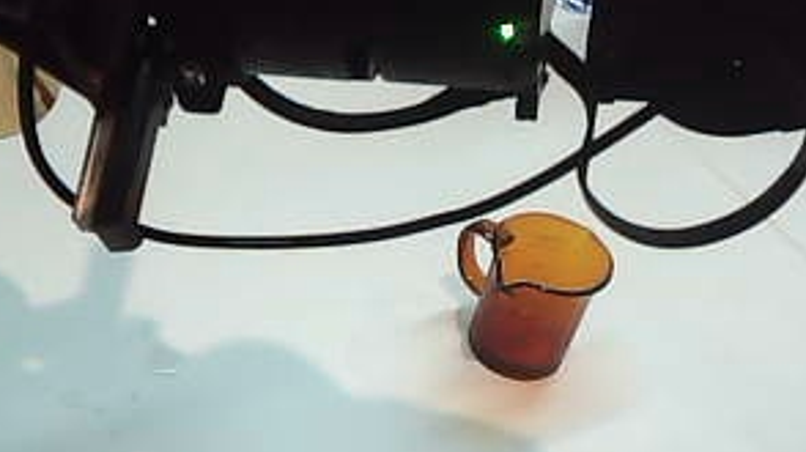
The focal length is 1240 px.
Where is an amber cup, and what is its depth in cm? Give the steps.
Pixel: (541, 278)
Edge pixels: (529, 216), (551, 373)
Apparent size = sqrt((551 - 529)**2 + (373 - 216)**2) = 159 px
Real size ~ 7.7 cm
Depth = focal length * real size / apparent size = 1240 * 7.7 / 159 = 60.1 cm
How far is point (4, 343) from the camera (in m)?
0.57
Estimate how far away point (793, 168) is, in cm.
36.2
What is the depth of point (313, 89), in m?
0.75
